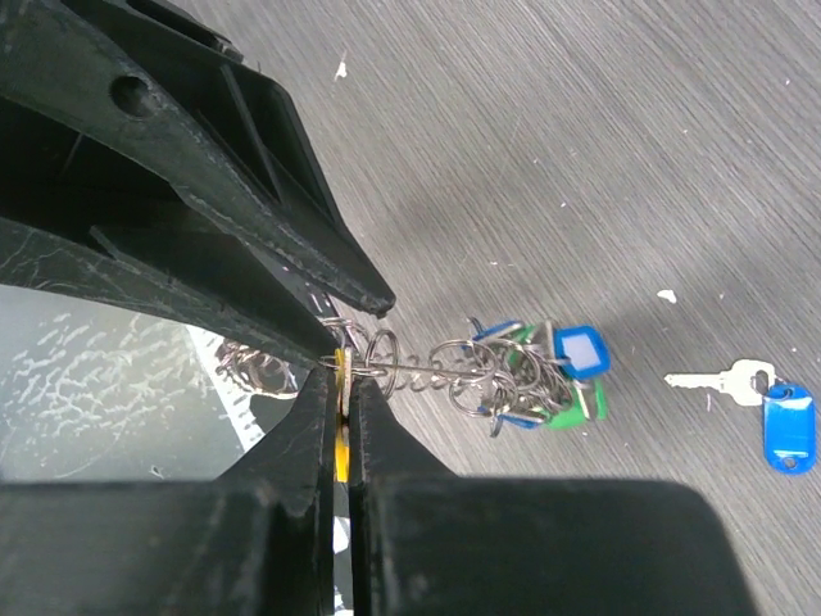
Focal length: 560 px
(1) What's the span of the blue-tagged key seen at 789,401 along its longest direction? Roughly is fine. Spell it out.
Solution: five centimetres
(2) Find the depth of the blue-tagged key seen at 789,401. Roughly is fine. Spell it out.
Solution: thirty centimetres
